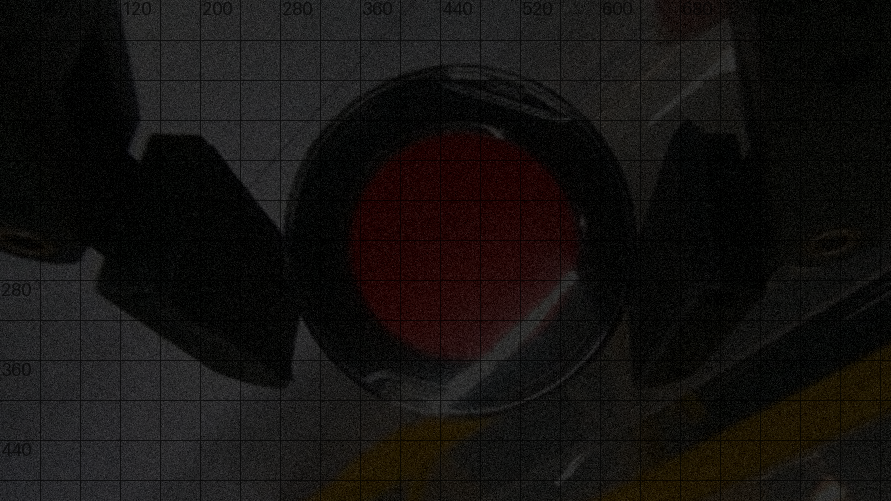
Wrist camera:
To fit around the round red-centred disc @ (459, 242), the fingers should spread 35 mm.
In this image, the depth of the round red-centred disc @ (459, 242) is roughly 85 mm.
